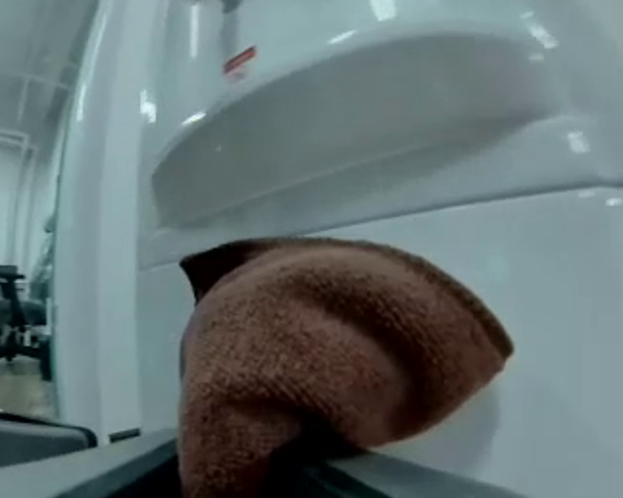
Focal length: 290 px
1. Locate the folded cloth with one point.
x=316, y=397
2. Check whether the distance from the camera to the spot at pixel x=195, y=391 exceeds 3 centimeters.
yes
3. Please verify whether the lens is less than 6.7 centimeters from the spot at pixel x=306, y=212.
no
